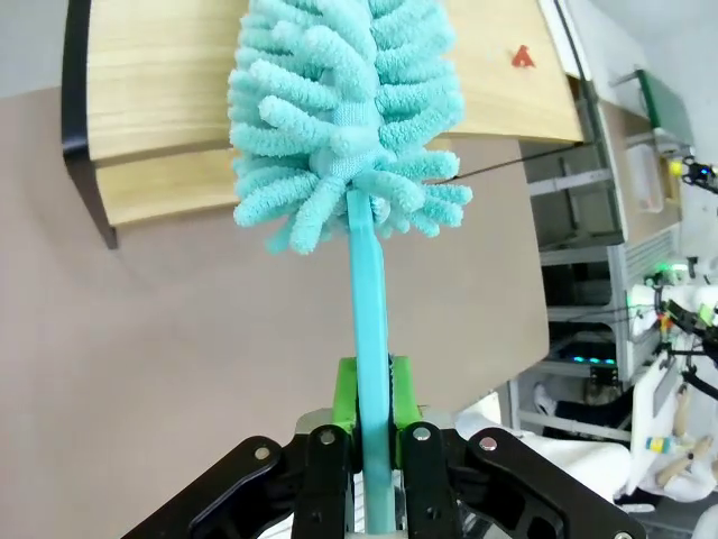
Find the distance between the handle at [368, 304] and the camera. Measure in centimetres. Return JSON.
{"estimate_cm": 11.9}
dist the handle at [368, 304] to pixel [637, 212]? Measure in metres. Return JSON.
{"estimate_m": 2.026}
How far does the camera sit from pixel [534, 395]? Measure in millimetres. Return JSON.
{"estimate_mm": 2204}
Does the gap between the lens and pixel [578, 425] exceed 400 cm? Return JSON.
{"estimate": false}
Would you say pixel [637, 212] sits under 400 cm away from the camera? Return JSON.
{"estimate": true}
